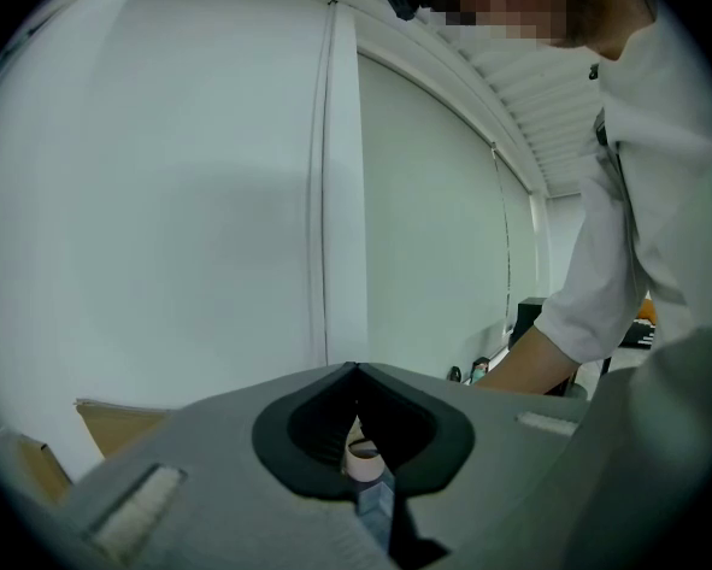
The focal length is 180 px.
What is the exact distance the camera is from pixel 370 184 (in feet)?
2.155

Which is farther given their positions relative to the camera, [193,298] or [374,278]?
[374,278]

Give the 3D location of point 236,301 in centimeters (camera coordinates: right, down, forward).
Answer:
(-22.7, 3.4, 30.8)

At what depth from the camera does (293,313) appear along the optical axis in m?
0.365

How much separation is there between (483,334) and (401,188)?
1207 millimetres

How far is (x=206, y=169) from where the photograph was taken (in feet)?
0.845

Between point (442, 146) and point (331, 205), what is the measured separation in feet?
3.505

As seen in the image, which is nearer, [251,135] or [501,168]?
[251,135]

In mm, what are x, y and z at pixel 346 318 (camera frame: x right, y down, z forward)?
(-21, 75, 397)

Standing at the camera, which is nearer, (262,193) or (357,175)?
(262,193)

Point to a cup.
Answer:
[364,458]

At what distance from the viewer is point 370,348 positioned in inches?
26.88

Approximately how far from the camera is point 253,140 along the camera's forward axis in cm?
29.8

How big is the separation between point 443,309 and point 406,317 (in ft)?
0.916

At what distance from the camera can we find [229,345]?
0.989ft

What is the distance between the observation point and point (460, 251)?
3.214 ft

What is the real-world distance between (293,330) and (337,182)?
34.2 centimetres

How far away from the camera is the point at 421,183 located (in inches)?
31.44
